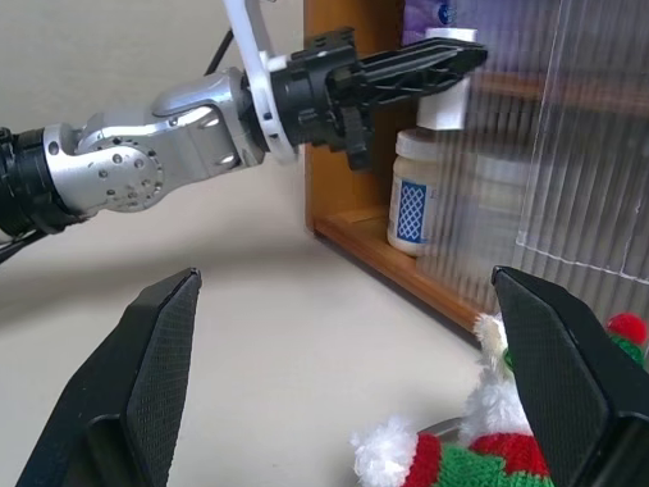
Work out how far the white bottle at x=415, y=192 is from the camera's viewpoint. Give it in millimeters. Its depth is about 358 mm.
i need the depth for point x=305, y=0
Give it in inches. Somewhere near 15.7 in.
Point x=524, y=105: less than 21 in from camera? yes
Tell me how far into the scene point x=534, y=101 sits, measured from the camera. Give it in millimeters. Its depth is about 262 mm.
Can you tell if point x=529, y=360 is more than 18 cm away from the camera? no
